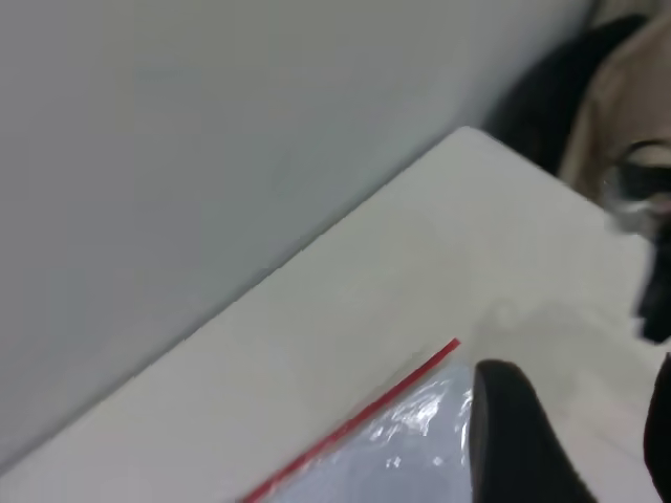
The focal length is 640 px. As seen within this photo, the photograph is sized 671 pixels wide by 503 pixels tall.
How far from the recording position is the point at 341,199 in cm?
73.4

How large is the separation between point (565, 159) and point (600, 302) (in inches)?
11.23

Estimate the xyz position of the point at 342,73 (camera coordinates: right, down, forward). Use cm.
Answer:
(0.0, -16.0, 55.4)

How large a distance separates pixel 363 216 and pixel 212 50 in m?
0.385

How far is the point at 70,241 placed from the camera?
0.444 metres

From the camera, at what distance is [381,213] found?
2.561 ft

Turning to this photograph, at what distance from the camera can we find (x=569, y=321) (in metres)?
0.707

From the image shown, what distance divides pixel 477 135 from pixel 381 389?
394mm

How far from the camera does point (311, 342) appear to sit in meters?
0.678

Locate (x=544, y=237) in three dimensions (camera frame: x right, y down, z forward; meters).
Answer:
(0.242, -0.026, 0.773)

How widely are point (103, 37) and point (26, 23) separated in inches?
1.73

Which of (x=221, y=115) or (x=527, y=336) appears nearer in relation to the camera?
(x=221, y=115)

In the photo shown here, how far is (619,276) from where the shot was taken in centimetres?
74.7

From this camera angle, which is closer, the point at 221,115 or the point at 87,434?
the point at 221,115

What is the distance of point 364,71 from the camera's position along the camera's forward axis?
58.0 centimetres

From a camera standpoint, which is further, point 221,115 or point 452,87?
point 452,87

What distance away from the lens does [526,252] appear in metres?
0.758
